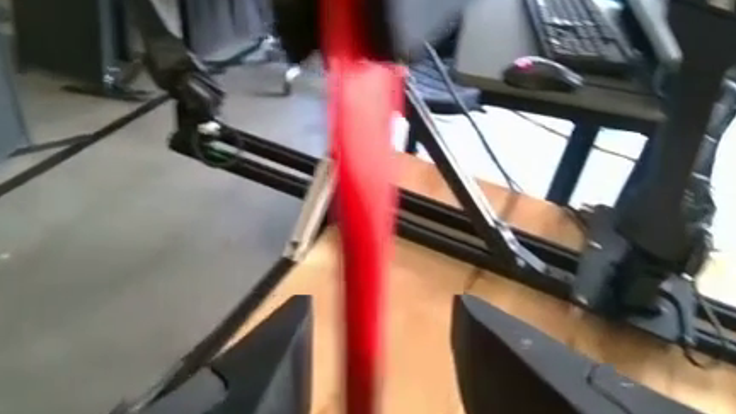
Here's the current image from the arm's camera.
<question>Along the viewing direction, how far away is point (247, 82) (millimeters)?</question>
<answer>2996</answer>
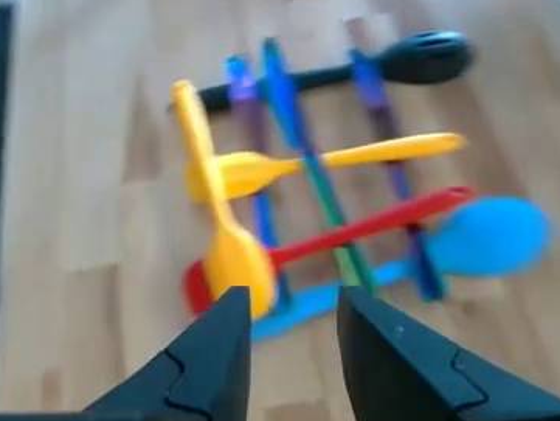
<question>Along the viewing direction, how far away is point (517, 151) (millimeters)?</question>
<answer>401</answer>
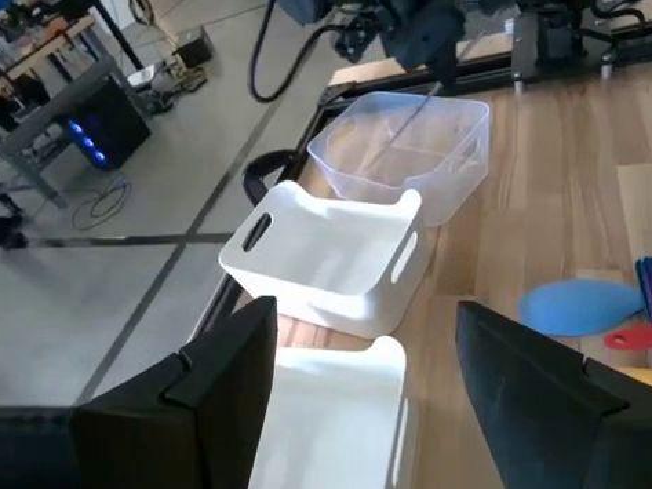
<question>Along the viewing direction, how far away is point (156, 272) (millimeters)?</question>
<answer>2256</answer>
